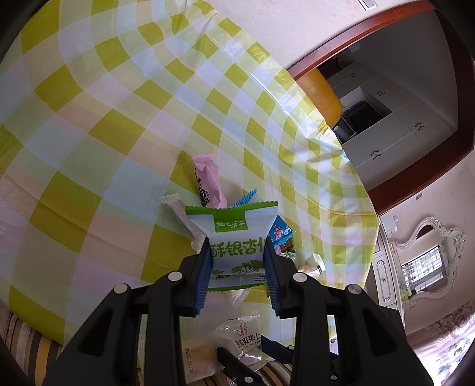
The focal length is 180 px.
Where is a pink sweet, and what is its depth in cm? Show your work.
Position in the image: (207, 170)
Opposite edges: (198, 184), (219, 179)
Apparent size = √((219 - 198)² + (184 - 179)²) = 22 px
True size ≈ 2.5 cm
Distance from the camera = focal length × true size / apparent size = 180 × 2.5 / 22 = 20.5 cm
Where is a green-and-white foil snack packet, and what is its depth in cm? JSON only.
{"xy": [236, 232], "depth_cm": 10.5}
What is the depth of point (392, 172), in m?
1.443
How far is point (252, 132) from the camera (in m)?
0.400
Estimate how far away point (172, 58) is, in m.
0.280
